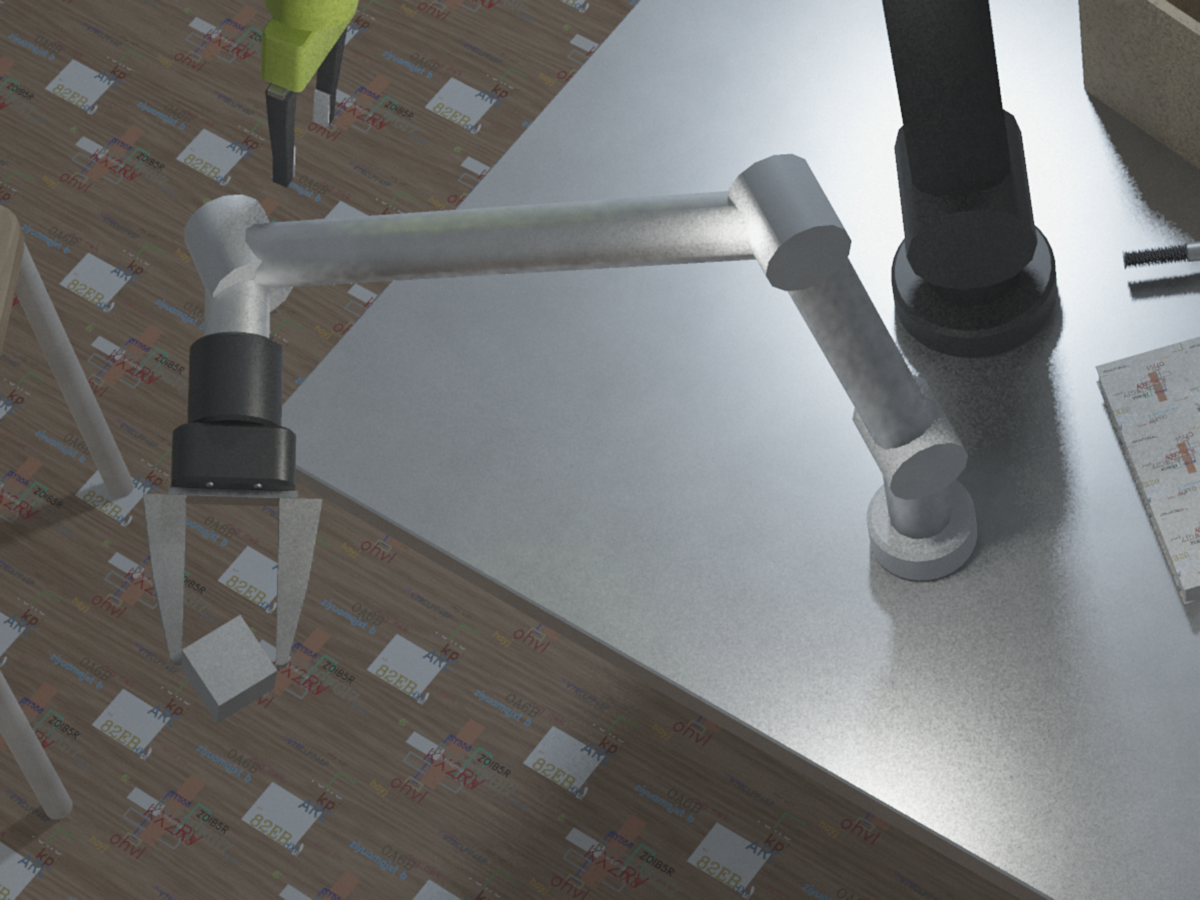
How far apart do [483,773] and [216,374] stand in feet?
3.554

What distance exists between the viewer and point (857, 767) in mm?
2753

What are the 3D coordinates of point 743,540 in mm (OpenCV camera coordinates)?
(110, 70, 2878)

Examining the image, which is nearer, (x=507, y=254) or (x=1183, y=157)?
(x=507, y=254)

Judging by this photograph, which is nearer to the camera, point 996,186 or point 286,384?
point 996,186

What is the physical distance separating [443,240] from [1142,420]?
1.944 ft

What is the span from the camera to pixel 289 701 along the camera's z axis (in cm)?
375.7

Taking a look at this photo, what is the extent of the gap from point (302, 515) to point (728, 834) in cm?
104.2

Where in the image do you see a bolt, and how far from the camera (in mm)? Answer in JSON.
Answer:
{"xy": [1162, 255], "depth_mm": 2941}

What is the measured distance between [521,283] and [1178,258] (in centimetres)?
53.0

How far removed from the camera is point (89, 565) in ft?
12.749

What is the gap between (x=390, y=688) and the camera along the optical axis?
12.298 feet

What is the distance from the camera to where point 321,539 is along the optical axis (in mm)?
3861

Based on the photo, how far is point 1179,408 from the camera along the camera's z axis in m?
2.861

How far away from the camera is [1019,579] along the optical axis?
9.259ft

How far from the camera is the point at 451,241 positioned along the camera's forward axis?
2608 mm

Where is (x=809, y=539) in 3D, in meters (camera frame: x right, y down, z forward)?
(0.161, 0.069, 2.870)

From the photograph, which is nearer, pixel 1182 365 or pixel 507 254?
pixel 507 254
